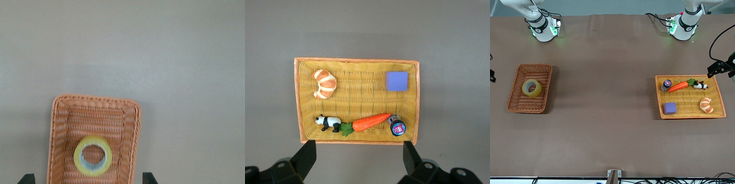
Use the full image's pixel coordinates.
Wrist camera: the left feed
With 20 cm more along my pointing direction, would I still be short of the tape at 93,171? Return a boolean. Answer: True
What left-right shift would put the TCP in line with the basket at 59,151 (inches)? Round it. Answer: Left: 4 in.
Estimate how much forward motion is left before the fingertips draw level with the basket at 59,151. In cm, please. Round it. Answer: 35 cm.
